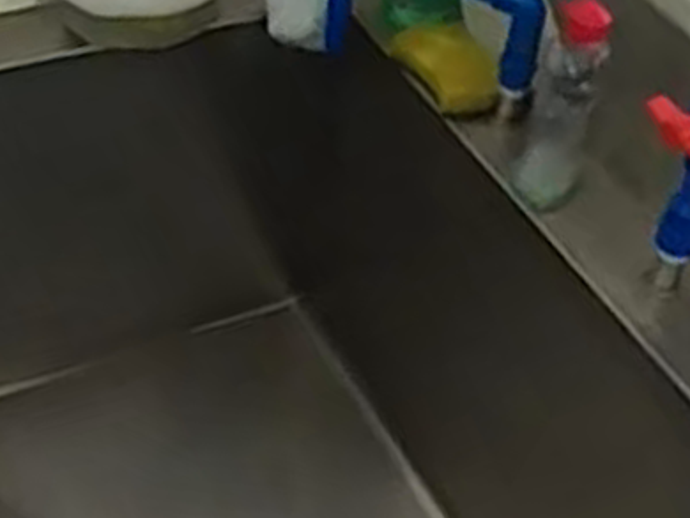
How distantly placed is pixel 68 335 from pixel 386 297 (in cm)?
30.0

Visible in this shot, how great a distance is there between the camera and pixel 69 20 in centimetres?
103.2

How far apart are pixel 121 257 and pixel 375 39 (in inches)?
11.78

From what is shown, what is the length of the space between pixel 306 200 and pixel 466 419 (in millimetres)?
281

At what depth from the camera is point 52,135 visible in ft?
3.467

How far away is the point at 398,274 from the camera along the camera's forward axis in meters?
1.256

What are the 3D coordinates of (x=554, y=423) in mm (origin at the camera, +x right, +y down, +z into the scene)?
(200, 157, 1287)

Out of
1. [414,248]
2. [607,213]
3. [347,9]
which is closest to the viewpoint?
[607,213]

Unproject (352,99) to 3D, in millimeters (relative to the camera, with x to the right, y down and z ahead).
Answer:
(7, -133, 1116)

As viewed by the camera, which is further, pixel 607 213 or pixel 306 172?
pixel 306 172

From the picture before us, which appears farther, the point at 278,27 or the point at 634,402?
the point at 634,402

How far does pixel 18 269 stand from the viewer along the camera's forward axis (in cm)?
114.2

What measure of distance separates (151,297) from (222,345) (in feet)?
0.307

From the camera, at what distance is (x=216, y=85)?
1089 mm

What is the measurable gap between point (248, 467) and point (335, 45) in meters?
0.431

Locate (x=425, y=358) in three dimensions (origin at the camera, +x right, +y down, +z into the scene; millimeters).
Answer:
(78, 96, 1297)

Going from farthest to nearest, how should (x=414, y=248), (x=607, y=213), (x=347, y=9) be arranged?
(x=414, y=248) → (x=347, y=9) → (x=607, y=213)

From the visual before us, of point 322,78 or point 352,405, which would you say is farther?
point 352,405

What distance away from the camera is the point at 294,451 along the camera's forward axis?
1.292 metres

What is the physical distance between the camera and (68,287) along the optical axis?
1.178 metres

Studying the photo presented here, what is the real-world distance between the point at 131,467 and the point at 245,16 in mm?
449

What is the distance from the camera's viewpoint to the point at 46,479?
1.236 m

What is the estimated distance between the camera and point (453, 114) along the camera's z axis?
1031mm
